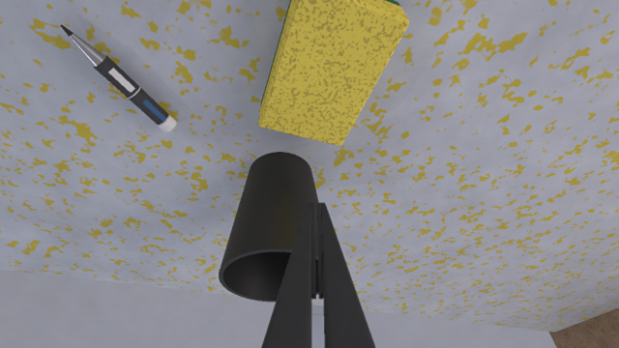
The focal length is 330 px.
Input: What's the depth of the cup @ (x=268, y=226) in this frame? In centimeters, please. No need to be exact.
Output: 22 cm.
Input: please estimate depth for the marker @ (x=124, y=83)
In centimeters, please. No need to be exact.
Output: 22 cm.
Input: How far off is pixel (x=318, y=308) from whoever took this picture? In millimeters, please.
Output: 2434 mm.
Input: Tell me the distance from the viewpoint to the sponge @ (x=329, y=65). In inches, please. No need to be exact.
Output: 8 in.
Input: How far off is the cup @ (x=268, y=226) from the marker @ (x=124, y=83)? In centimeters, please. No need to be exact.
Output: 13 cm.
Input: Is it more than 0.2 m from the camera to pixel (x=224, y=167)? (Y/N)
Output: Y.
